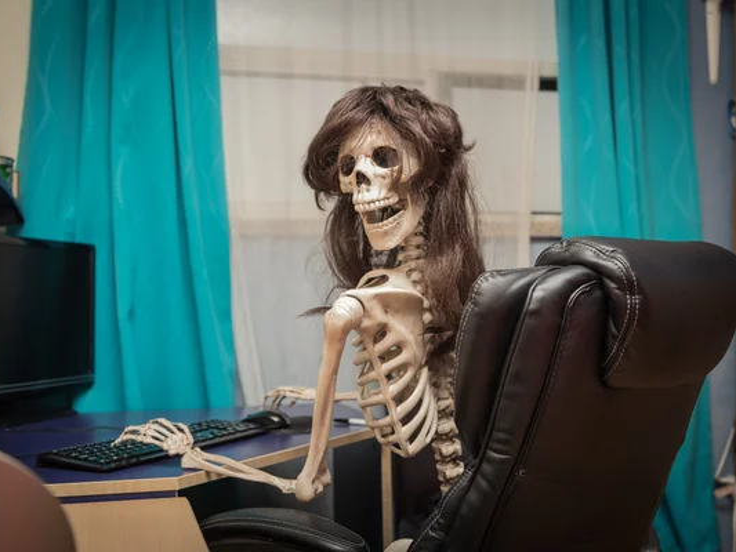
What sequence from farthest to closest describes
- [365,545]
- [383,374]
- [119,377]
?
[119,377] > [383,374] > [365,545]

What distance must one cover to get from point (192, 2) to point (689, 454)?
2102mm

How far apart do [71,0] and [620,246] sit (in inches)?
72.4

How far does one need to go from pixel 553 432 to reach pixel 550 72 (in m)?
1.85

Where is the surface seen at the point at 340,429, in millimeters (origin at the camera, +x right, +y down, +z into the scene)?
(-64, 357, 1681)

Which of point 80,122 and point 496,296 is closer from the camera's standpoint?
point 496,296

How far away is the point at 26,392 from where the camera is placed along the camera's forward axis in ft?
5.87

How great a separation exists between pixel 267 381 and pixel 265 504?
1.21ft

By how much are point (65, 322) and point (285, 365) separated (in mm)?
646

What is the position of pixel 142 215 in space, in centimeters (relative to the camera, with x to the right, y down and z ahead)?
(-65, -17, 209)

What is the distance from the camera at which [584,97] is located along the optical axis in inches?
92.5

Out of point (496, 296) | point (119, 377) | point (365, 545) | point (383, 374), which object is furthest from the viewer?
point (119, 377)

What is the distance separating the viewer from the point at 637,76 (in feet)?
7.85

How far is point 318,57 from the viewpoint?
2.27 meters

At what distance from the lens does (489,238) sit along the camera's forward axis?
7.71ft

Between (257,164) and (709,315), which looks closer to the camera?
(709,315)

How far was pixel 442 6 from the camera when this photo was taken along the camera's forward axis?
7.77 feet

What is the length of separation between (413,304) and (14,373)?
3.42ft

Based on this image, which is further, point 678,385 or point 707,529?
point 707,529

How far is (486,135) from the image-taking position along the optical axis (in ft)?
7.79

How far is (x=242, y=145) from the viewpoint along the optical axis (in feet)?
7.26

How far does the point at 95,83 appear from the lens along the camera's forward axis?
2.05m

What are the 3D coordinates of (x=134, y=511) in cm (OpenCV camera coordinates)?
(-33, 33, 102)
